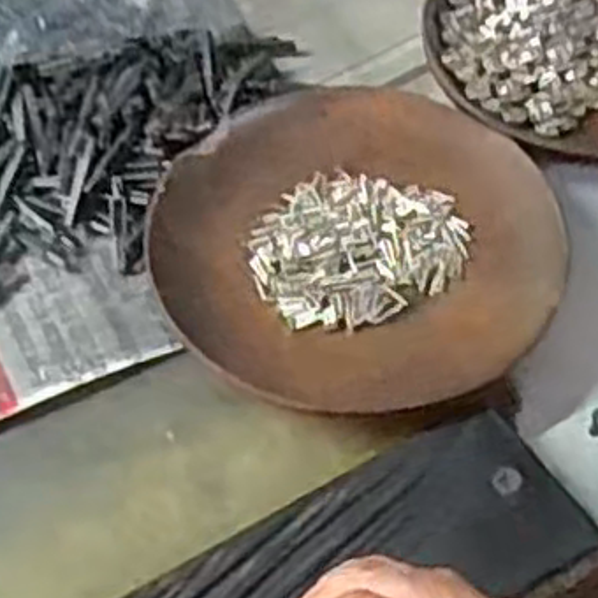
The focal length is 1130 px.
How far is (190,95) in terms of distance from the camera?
1.189ft

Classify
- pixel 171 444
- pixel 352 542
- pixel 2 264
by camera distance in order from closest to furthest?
pixel 352 542 → pixel 171 444 → pixel 2 264

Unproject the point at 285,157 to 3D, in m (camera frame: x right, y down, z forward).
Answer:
(-0.004, -0.043, 0.345)

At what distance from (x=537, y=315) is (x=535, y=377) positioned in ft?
0.060

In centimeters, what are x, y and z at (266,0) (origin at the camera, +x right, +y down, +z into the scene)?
(-1.1, -10.7, 41.0)

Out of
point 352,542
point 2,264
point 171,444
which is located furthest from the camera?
point 2,264

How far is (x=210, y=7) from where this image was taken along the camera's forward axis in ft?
1.296

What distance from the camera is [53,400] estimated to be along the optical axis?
1.019 ft

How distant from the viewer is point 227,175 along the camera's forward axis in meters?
0.339

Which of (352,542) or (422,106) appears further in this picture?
(422,106)

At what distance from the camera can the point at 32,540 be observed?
289mm

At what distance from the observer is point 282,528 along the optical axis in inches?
10.78

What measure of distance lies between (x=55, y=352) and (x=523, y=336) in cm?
12.9

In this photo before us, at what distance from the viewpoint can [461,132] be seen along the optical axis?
34.4cm

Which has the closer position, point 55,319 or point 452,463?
point 452,463

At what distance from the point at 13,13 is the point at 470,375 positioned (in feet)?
0.596

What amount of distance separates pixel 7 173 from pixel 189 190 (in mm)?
61

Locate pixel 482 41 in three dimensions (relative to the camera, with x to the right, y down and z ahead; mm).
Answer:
(60, -83, 365)

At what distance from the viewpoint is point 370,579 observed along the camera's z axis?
197mm

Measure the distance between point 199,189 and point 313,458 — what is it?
9.1 centimetres

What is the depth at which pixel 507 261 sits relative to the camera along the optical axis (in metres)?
0.318

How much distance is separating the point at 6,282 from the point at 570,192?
17.0 centimetres

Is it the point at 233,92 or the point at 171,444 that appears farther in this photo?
the point at 233,92
